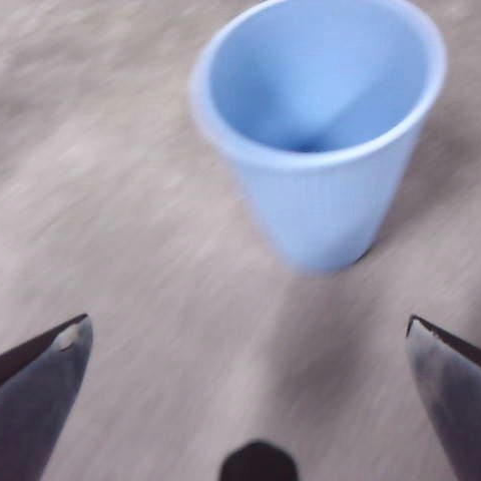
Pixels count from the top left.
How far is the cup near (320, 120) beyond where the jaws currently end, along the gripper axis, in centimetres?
11.1 centimetres

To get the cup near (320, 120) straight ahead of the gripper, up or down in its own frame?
up

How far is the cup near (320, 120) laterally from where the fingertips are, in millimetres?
right: 34 millimetres

